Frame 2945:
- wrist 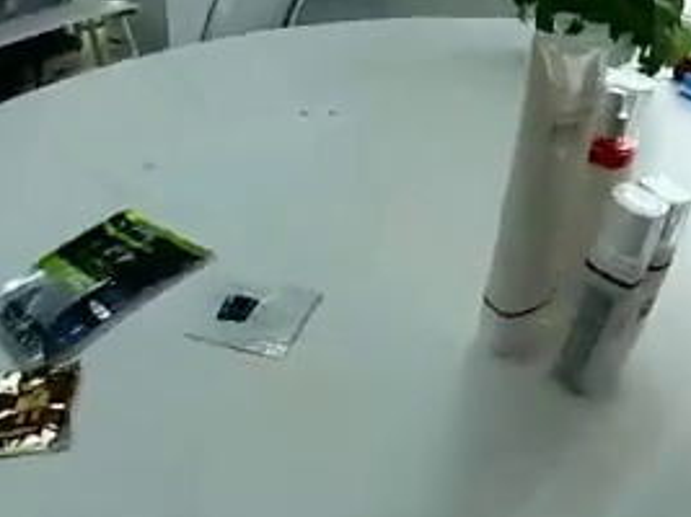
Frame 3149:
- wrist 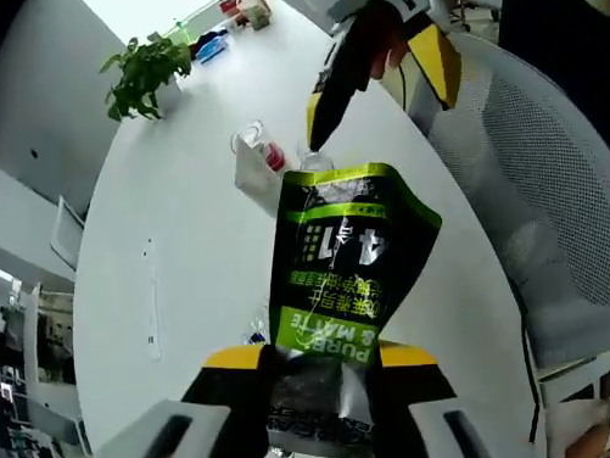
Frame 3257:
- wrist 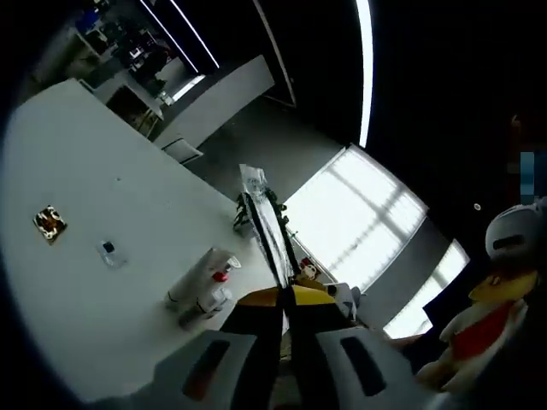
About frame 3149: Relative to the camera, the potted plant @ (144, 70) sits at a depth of 0.614 metres.
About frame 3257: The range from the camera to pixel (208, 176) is 3.306 metres.
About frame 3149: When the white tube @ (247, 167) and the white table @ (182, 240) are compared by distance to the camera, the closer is the white tube.
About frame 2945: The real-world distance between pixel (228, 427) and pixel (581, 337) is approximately 0.192 metres.
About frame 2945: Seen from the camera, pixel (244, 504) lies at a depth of 0.231 metres.
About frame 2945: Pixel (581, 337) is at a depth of 0.270 metres.
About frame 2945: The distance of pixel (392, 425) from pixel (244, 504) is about 0.087 metres.
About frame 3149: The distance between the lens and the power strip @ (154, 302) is 0.446 metres.
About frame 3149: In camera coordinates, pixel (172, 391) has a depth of 0.352 metres.
